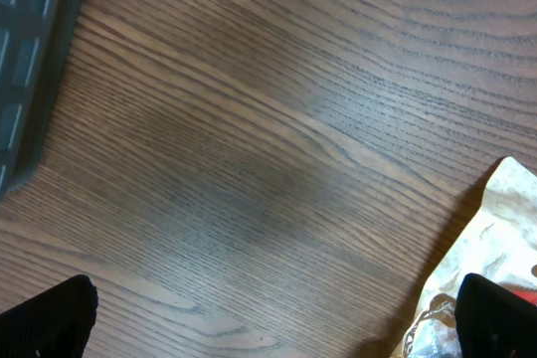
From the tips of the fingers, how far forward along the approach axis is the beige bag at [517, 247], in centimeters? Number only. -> 8.3
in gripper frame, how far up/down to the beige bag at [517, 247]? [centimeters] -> down: 4.7
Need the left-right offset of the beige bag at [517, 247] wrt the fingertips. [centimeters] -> right: 15.0
